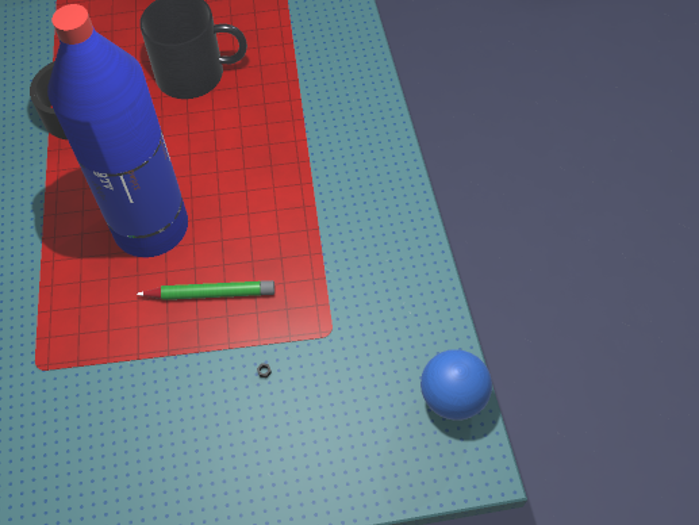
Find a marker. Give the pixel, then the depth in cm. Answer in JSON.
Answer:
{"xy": [211, 290], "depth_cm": 88.8}

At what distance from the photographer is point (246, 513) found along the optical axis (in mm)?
783

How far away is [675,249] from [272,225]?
3.194ft

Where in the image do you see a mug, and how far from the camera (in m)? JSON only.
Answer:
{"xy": [189, 58], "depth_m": 0.989}

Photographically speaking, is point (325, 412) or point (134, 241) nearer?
point (325, 412)

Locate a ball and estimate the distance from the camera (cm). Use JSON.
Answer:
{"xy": [456, 384], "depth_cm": 78.1}

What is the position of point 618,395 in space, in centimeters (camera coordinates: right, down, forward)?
(45.8, 22.8, 148.4)

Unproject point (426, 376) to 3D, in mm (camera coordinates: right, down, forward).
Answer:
(72, 107, 800)

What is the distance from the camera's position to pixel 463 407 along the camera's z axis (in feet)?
2.577

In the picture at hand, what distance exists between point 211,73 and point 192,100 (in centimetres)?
4.2

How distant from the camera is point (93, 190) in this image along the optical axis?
835 millimetres

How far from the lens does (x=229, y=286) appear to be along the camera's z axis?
889 millimetres

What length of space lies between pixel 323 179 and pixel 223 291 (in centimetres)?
18.8

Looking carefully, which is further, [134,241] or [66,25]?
[134,241]

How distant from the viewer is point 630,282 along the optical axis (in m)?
1.597

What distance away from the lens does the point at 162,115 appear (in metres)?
1.031

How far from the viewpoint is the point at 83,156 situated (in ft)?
2.555

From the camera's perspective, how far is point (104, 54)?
2.328ft

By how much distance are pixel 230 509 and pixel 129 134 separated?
0.362 meters
